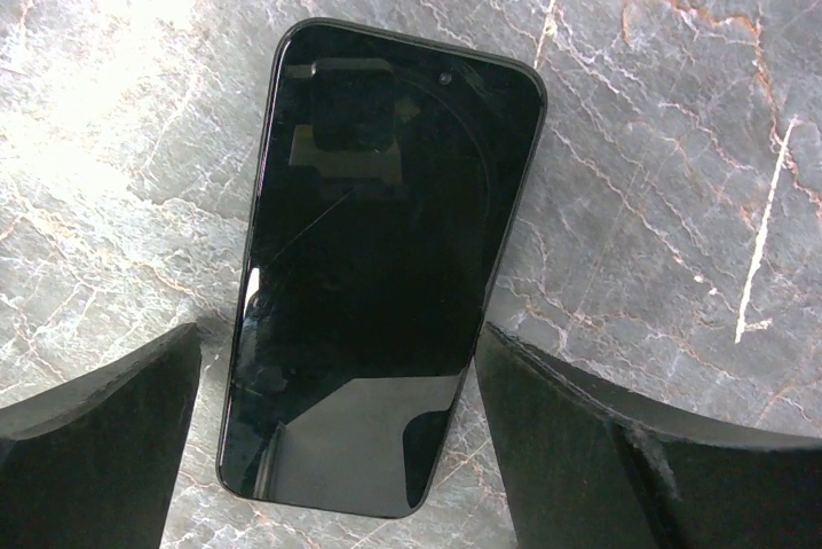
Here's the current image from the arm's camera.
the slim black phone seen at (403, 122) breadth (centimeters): 7
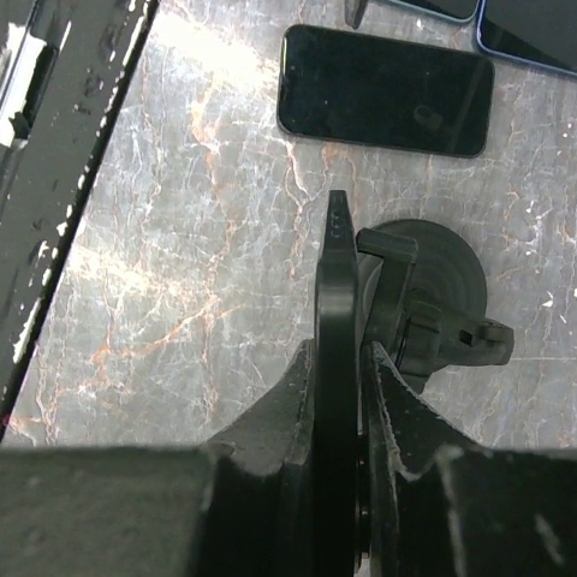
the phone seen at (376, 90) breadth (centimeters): 7
